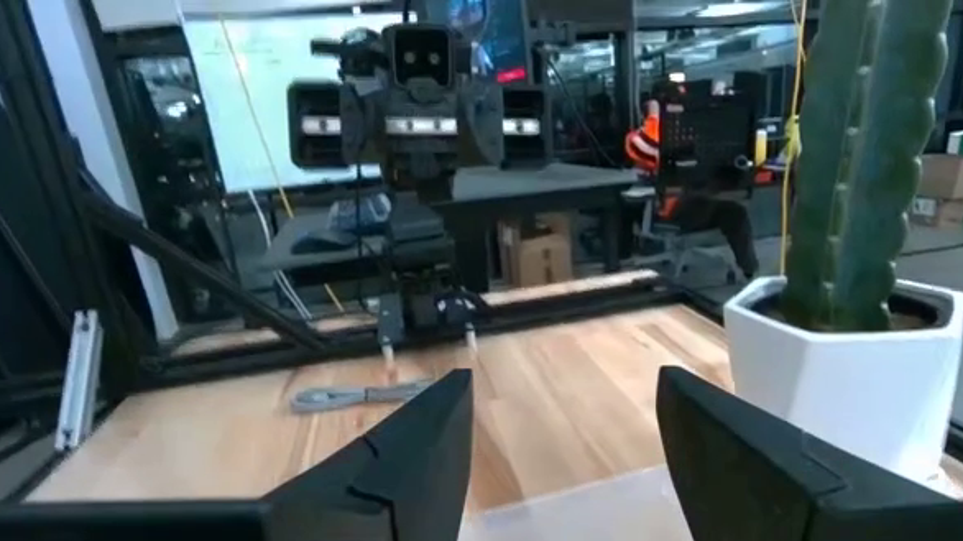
How should I move, left or right, to get my gripper in line with the white pot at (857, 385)? Reply in plain English.
Answer: The white pot is positioned to the gripper's right.
What is the distance between the camera and the white pot? Reply in plain English.
Answer: Looking through the camera, the white pot is about 31.1 centimetres away.
